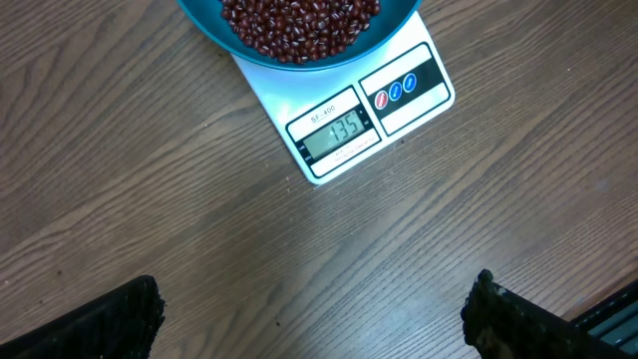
**Question:** What lateral correction lines the TCP up with the white scale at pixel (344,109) in centimetres? Roughly is fine.
**Answer:** right by 2 centimeters

**Question:** In this wrist-cam shot, is the display at pixel (340,131) on the left or the right side of the fingers?
**Answer:** right

**Question:** Forward distance along the gripper's pointing direction, fingertips to the display at pixel (340,131) in centimetres? Roughly is fine.
**Answer:** roughly 20 centimeters

**Question:** The white scale — how far ahead of the fingertips along the approach axis in centimetres? Roughly is fine.
**Answer:** roughly 21 centimeters

